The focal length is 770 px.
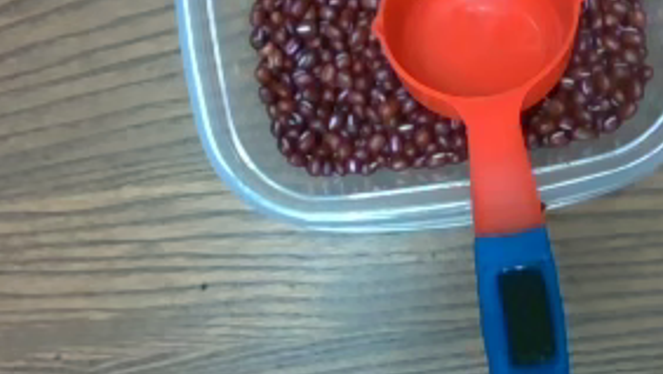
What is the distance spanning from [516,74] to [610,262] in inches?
3.56

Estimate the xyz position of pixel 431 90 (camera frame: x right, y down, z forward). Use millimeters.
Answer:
(33, -32, 248)

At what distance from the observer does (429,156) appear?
27.1 cm

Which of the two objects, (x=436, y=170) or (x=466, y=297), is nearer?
(x=436, y=170)

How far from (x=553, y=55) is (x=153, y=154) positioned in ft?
0.559

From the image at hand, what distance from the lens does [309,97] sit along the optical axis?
0.271 metres

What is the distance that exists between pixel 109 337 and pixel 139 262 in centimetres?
3.7

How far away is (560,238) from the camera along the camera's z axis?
29.3cm

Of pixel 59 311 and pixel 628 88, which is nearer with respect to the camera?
pixel 628 88

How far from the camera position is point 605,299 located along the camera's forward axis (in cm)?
29.2

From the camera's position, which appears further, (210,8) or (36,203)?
(36,203)

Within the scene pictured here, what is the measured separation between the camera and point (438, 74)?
25.6cm

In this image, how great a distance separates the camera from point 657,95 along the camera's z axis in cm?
23.2

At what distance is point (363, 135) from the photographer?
0.272m

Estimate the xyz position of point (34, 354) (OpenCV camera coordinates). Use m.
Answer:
(-0.130, 0.073, 0.347)

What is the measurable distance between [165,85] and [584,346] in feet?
0.656

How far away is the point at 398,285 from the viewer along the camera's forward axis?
0.309 m
